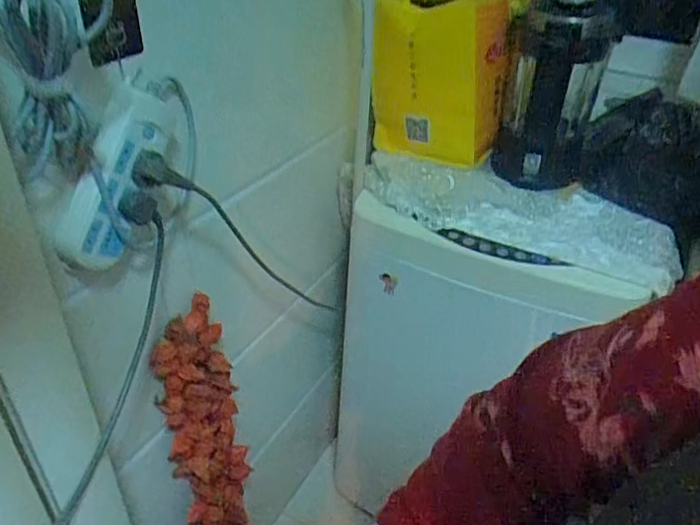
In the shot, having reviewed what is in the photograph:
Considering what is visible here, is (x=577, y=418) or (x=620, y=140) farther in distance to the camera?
(x=620, y=140)

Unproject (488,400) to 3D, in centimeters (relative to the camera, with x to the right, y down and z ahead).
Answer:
(8.6, 8.5, 35.2)

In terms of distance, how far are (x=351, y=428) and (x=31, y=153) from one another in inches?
32.77

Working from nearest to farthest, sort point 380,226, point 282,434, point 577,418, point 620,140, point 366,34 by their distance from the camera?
point 577,418 < point 366,34 < point 380,226 < point 620,140 < point 282,434

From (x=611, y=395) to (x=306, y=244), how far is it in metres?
0.860

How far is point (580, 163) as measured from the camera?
39.91 inches

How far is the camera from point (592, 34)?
0.867 metres

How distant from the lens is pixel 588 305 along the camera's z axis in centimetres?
83.6

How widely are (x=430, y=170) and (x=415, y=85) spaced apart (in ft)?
0.496

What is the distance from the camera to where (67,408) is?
57.7cm

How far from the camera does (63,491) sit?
599mm

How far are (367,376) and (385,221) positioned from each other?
1.090 ft

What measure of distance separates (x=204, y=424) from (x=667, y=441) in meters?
0.726

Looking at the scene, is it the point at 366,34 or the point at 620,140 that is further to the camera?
the point at 620,140

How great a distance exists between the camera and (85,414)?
590 mm

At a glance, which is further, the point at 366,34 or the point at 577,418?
the point at 366,34

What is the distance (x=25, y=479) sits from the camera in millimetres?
547

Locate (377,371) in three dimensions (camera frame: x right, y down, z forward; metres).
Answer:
(0.053, 0.209, 1.086)

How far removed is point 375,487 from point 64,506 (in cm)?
69.2

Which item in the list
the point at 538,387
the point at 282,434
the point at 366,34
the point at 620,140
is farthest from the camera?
the point at 282,434

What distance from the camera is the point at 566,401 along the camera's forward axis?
11.59 inches

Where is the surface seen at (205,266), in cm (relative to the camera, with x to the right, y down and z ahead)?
(-23.4, 0.7, 92.0)

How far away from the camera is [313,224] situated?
1094 millimetres
